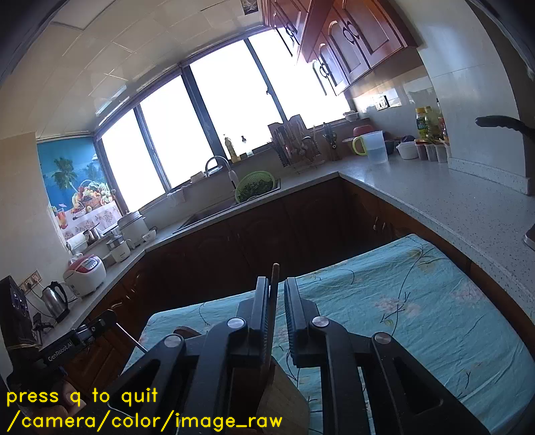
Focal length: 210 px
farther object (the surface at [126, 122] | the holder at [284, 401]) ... surface at [126, 122]
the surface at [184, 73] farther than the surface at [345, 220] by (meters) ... 0.20
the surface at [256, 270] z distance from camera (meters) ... 1.34
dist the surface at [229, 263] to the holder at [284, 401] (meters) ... 1.22
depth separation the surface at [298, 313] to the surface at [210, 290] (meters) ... 1.32
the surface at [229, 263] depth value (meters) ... 1.32
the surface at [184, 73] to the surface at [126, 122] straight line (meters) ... 0.79
